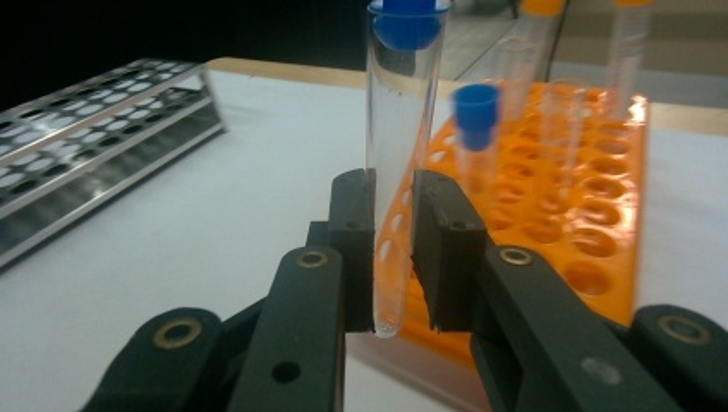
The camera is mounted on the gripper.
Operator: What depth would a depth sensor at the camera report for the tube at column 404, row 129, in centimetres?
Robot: 7.4
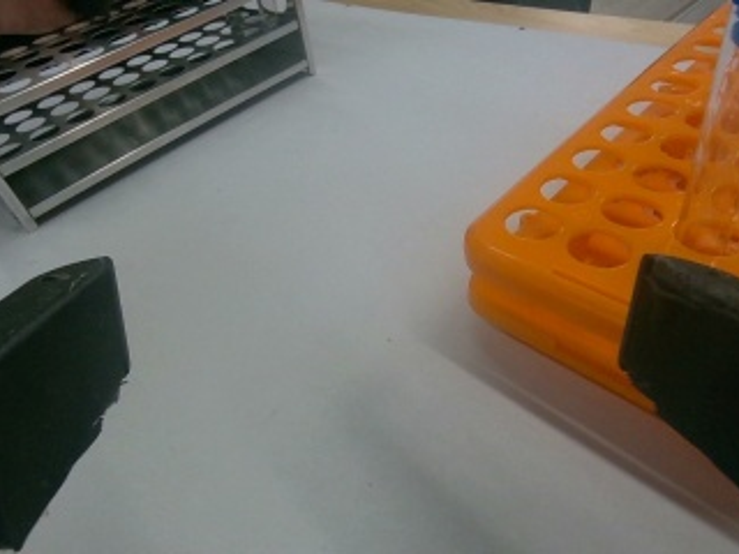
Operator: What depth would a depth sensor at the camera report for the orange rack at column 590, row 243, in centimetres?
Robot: 16.5
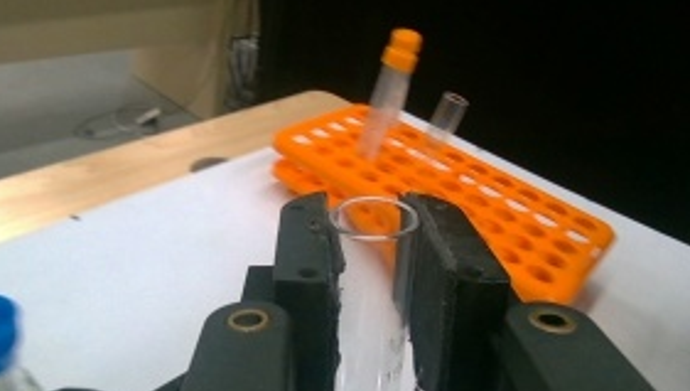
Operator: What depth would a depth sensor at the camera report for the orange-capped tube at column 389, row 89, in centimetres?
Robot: 39.1
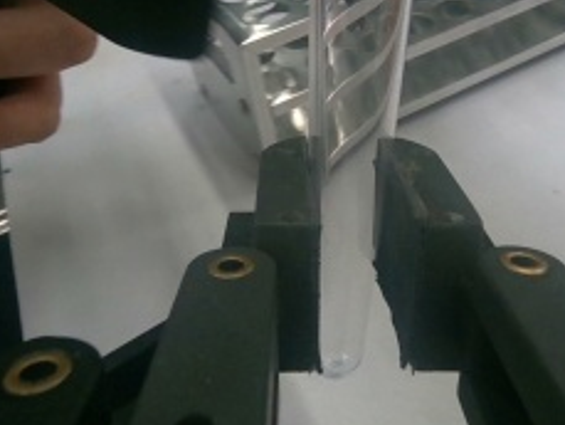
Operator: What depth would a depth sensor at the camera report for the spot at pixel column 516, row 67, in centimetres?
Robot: 27.5
